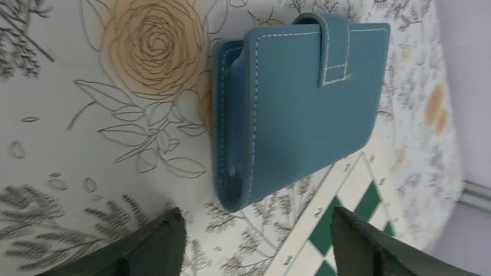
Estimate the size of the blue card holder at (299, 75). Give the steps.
Actual span: about 7.6 cm
Edges: (299, 179), (301, 15)
Apparent span = sqrt((301 - 299)^2 + (179 - 15)^2) = 164 px
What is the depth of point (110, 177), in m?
0.124
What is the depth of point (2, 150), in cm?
9.8
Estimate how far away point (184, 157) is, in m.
0.144
